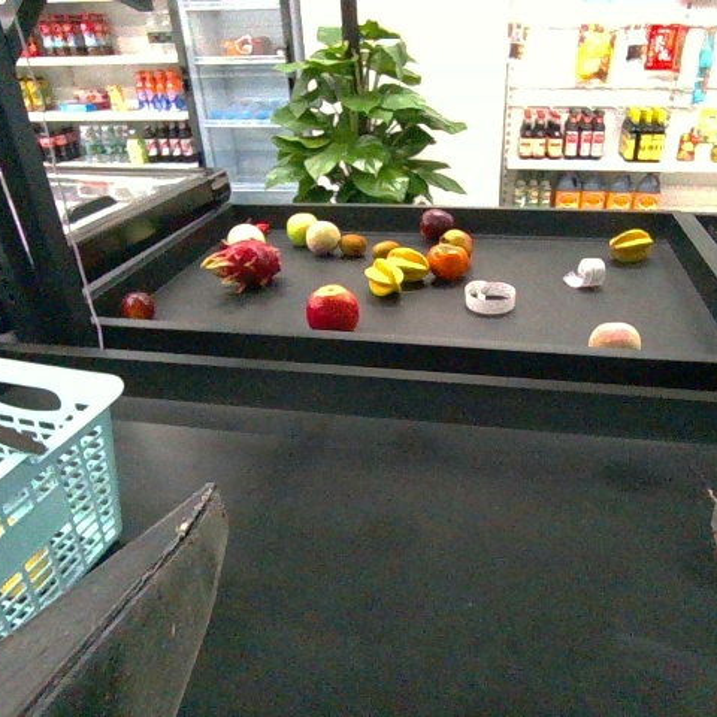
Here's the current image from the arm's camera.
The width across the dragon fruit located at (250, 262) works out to 11.9 centimeters.
